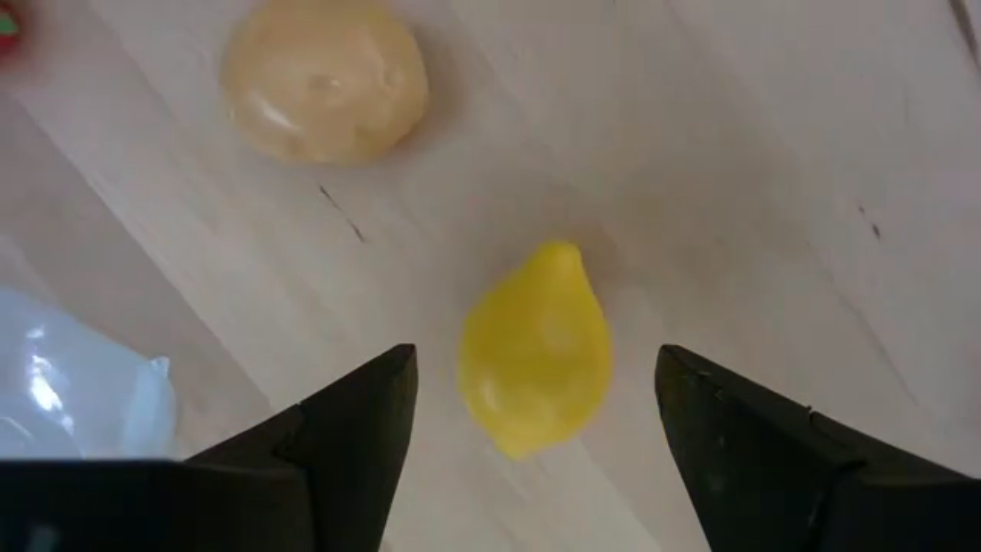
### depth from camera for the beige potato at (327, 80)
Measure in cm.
11.5 cm.

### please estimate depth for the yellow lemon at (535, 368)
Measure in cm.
12.3 cm.

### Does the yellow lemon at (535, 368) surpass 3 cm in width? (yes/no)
Yes.

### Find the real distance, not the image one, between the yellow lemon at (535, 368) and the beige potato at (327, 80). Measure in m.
0.085 m.

